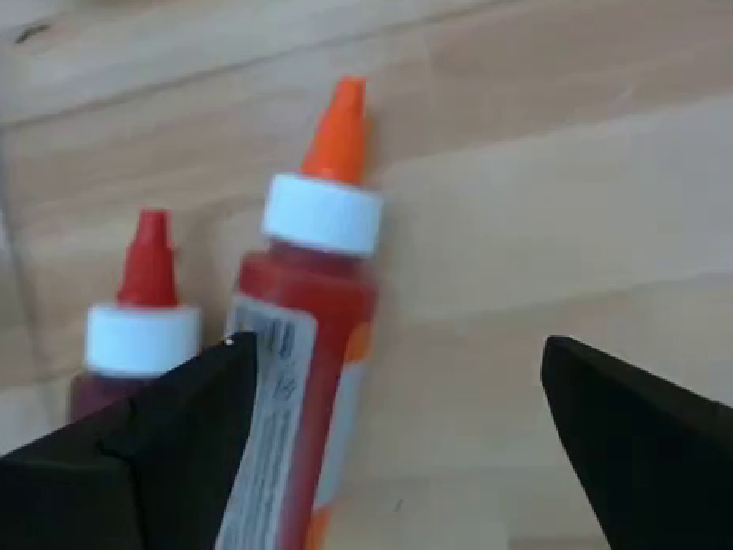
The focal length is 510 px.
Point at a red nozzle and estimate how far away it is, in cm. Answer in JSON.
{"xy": [149, 275], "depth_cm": 13.1}
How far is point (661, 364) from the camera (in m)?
0.139
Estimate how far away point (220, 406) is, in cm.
8.4
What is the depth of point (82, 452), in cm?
6.0
